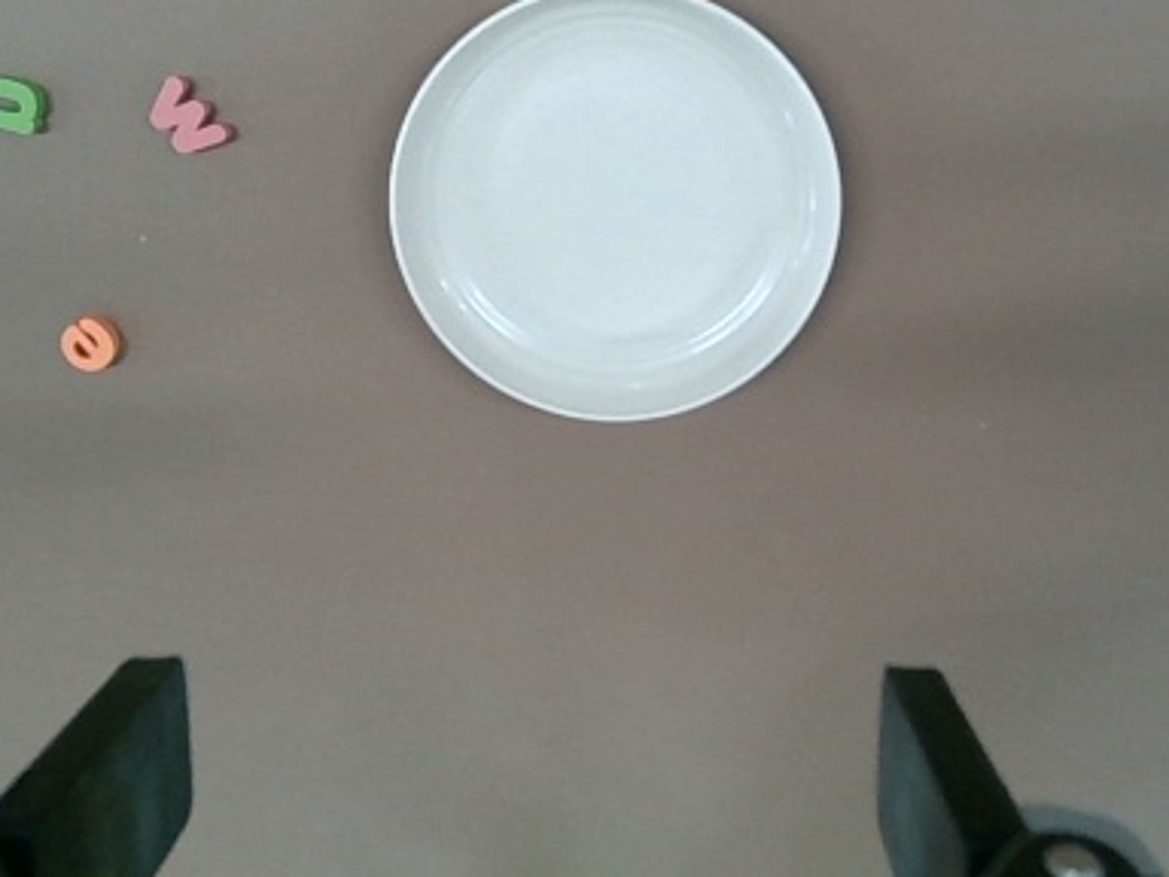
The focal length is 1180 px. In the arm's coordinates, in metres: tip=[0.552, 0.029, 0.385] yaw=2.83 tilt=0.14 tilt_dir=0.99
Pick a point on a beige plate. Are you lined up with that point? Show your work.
Beige plate: pixel (616, 199)
Spot straight below the gripper: (621, 182)
Gap right in the picture ≈ -0.003 m
Gap up in the picture ≈ -0.008 m
Picture right, in the arm's axes = (cos(yaw), sin(yaw)) = (cos(2.83), sin(2.83)) = (-0.952, 0.307)
Picture up, in the arm's axes = (-sin(yaw), cos(yaw)) = (-0.307, -0.952)
Move = gap right * picture right + gap up * picture up = -0.003 * (-0.952, 0.307) + (-0.008) * (-0.307, -0.952) = (0.005, 0.007) m
Goal = tip + move = (0.552, 0.029) + (0.005, 0.007) = (0.557, 0.036) m
Distance to move = sqrt(0.005^2 + 0.007^2) = 0.009 m
Lined up (within 0.02 m)? 0.009 < 0.02, so yes
